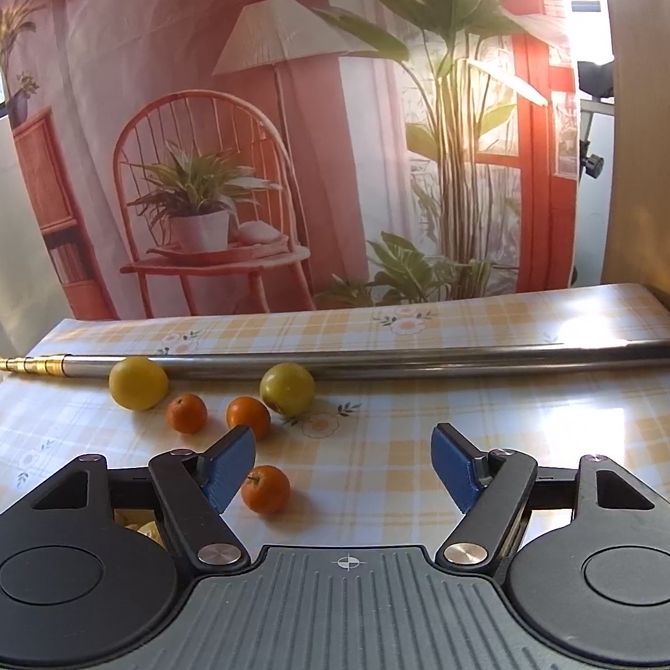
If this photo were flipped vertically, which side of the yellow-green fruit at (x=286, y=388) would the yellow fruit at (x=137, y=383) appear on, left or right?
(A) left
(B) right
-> (A) left
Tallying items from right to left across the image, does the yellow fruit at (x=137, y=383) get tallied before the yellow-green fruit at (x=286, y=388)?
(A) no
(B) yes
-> (A) no
